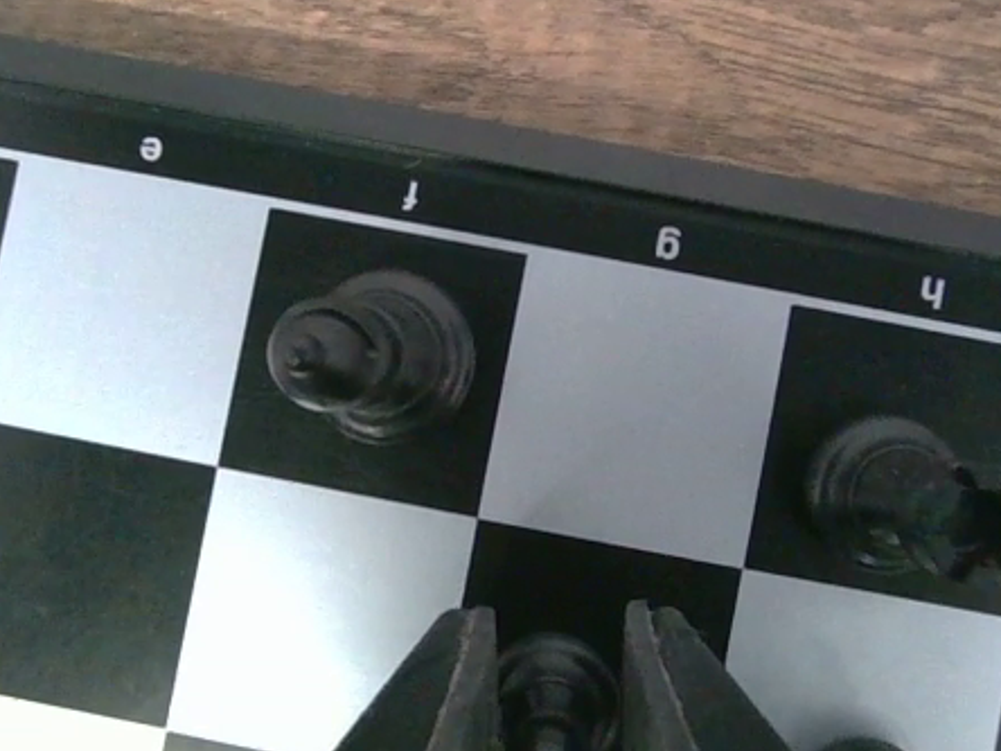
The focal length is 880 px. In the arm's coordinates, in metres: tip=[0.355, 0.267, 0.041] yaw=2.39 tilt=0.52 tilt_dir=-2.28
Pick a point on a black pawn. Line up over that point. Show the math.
Black pawn: at (555, 684)
Where the gripper would land: (558, 662)
Gap right in the image: about 0.000 m
Gap up in the image: about -0.001 m
Image right, in the arm's axes = (cos(yaw), sin(yaw)) = (cos(2.39), sin(2.39)) = (-0.731, 0.683)
Image up, in the arm's axes = (-sin(yaw), cos(yaw)) = (-0.683, -0.731)
Move = gap right * image right + gap up * image up = 0.000 * (-0.731, 0.683) + (-0.001) * (-0.683, -0.731) = (0.001, 0.001) m
New position = tip + move = (0.355, 0.267) + (0.001, 0.001) = (0.356, 0.268) m
Length of the move = sqrt(0.001^2 + 0.001^2) = 0.001 m
Lined up before moving (within 0.02 m)? 0.001 < 0.02, so yes
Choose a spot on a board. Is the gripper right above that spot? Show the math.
Board: at (125, 582)
Where the gripper would land: (558, 662)
Gap right in the image: about -0.051 m
Gap up in the image: about 0.007 m
Image right, in the arm's axes = (cos(yaw), sin(yaw)) = (cos(2.39), sin(2.39)) = (-0.731, 0.683)
Image up, in the arm's axes = (-sin(yaw), cos(yaw)) = (-0.683, -0.731)
Move = gap right * image right + gap up * image up = -0.051 * (-0.731, 0.683) + 0.007 * (-0.683, -0.731) = (0.032, -0.040) m
New position = tip + move = (0.355, 0.267) + (0.032, -0.040) = (0.387, 0.227) m
Length of the move = sqrt(0.032^2 + (-0.040)^2) = 0.051 m
Lined up (within 0.02 m)? 0.051 >= 0.02, so no
